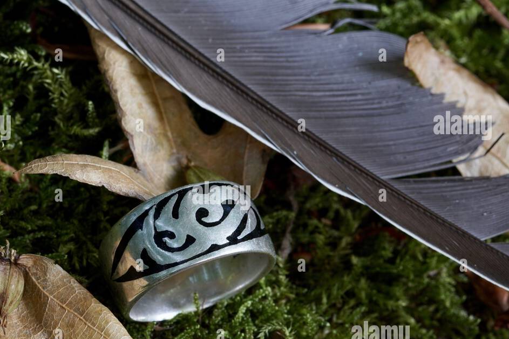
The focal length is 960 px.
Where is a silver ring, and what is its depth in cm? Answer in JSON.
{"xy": [185, 251], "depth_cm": 12.2}
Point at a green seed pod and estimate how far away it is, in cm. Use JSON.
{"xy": [1, 285], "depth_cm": 11.9}
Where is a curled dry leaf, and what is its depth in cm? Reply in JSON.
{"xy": [25, 324], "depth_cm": 12.0}
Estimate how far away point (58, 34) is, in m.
0.147
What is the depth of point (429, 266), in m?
0.145
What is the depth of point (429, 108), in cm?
13.9
